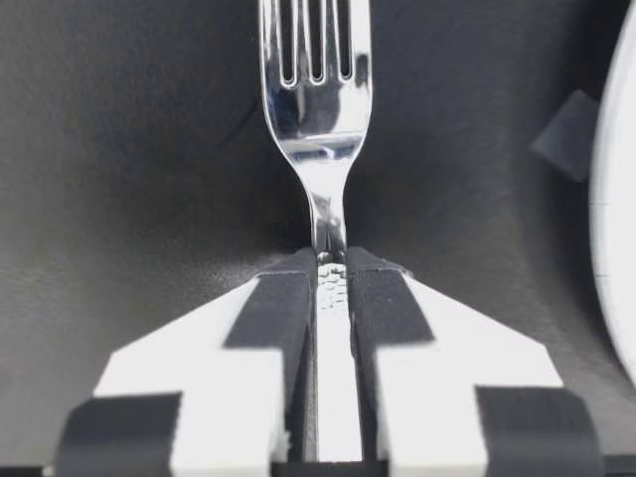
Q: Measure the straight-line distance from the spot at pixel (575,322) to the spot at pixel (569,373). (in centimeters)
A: About 1.8 centimeters.
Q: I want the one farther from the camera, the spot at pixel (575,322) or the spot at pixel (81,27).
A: The spot at pixel (575,322).
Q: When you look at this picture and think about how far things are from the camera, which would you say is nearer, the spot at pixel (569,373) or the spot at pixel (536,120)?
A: The spot at pixel (536,120).
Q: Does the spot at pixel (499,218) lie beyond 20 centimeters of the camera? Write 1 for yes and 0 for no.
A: 0
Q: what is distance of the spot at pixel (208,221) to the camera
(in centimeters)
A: About 16.3 centimeters.
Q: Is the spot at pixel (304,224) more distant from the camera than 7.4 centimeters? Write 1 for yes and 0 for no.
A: 1
